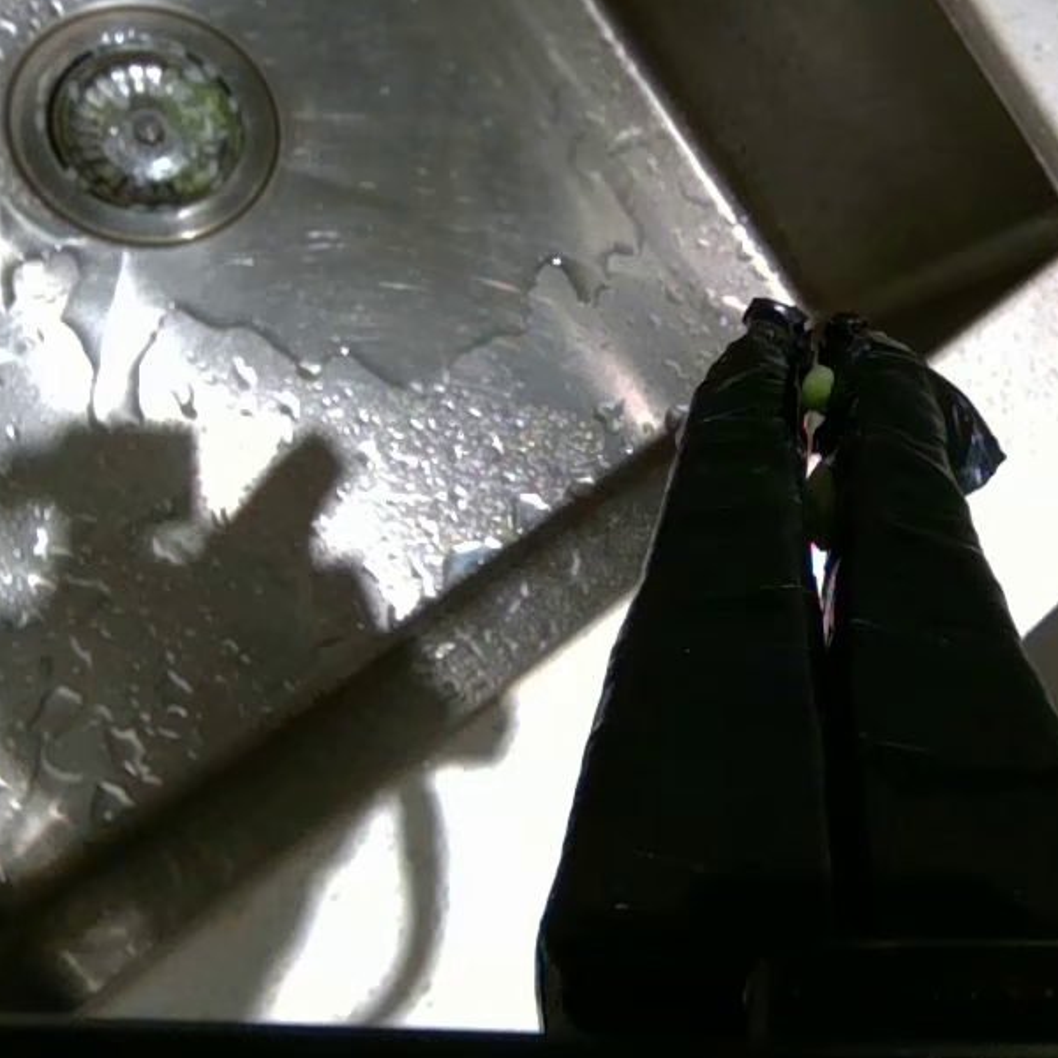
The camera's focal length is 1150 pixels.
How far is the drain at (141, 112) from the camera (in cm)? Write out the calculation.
Physical span ≈ 11.6 cm
Opposite edges: (141, 7), (141, 242)
Apparent span = 242 - 7 = 235 px
Depth = focal length · physical span / apparent span = 1150 · 11.6 / 235 = 56.8 cm
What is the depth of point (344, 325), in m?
0.57
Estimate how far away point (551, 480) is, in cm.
59.4
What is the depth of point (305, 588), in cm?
54.6
